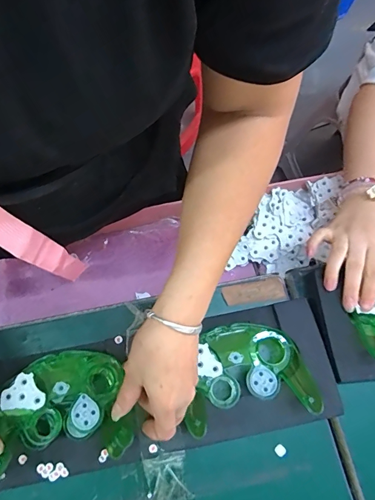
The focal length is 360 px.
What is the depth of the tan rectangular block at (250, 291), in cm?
46.4
